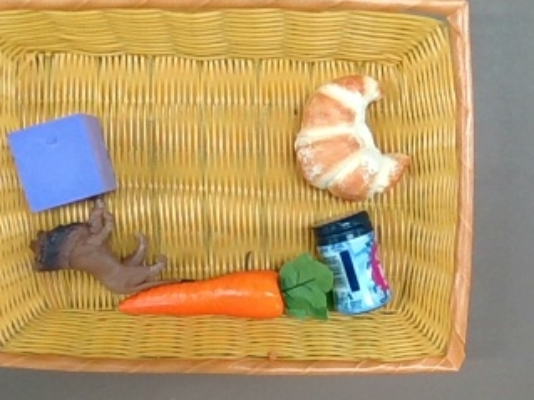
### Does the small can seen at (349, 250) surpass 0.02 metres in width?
yep

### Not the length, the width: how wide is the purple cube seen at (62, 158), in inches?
2.6

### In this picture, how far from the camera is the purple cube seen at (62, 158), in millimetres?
488

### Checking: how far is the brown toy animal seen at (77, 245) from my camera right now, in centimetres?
53.1

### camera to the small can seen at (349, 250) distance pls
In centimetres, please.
50.9

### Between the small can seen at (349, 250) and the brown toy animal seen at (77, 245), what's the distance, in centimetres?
22.1

